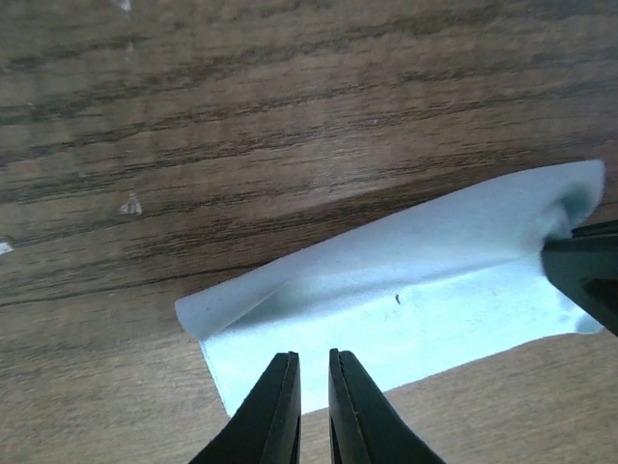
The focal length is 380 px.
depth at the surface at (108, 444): 0.119 metres.
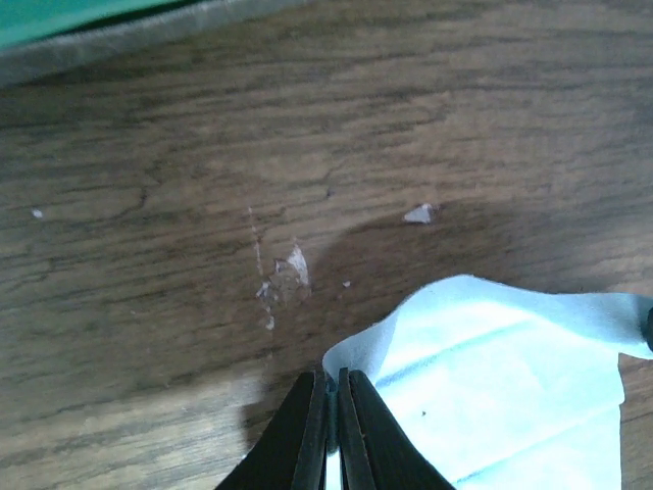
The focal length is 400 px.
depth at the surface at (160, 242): 0.096 metres.
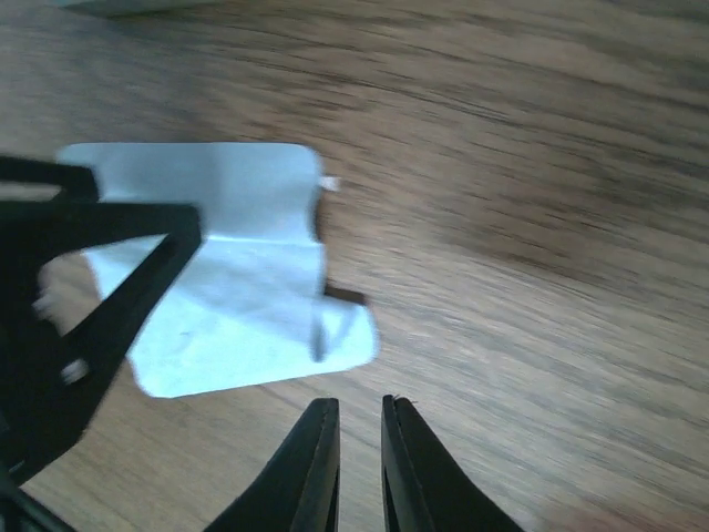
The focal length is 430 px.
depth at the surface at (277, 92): 0.146 metres.
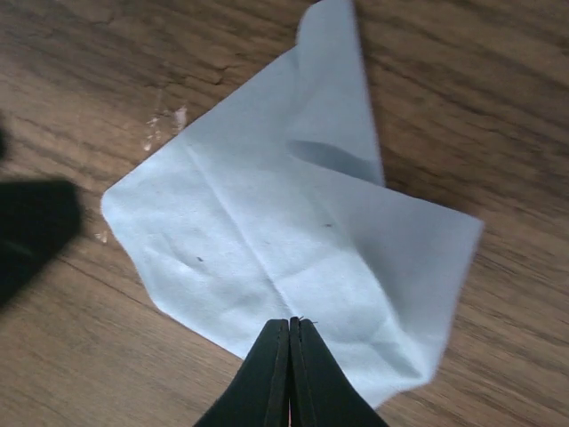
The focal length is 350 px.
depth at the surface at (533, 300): 0.114 metres.
